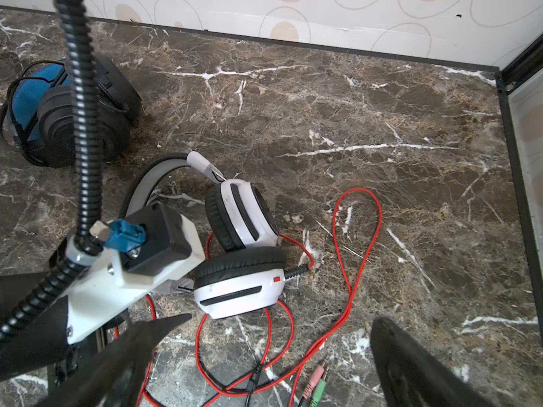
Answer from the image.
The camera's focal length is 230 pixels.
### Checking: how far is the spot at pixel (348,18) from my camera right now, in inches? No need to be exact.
16

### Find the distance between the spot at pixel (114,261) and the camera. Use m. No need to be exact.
0.13

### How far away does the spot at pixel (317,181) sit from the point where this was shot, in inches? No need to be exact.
13

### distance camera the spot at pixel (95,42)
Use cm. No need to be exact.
43

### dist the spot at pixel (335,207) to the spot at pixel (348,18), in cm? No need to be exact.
33

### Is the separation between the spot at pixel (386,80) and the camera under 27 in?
Yes.

